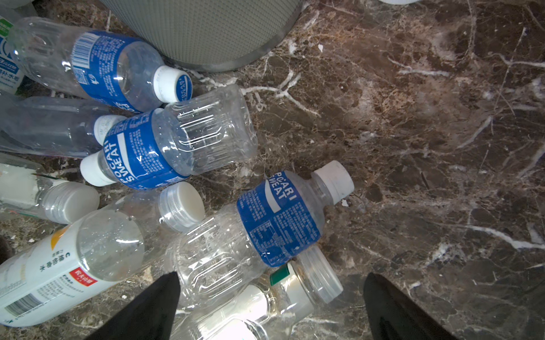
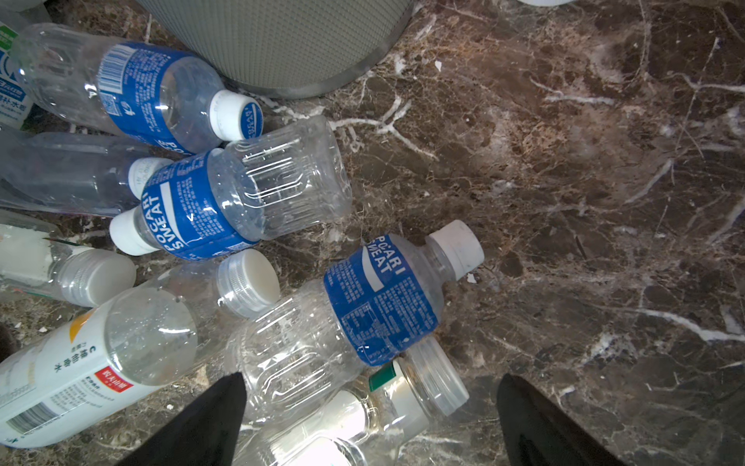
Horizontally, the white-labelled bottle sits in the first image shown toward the left.
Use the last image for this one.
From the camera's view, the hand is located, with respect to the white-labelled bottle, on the right.
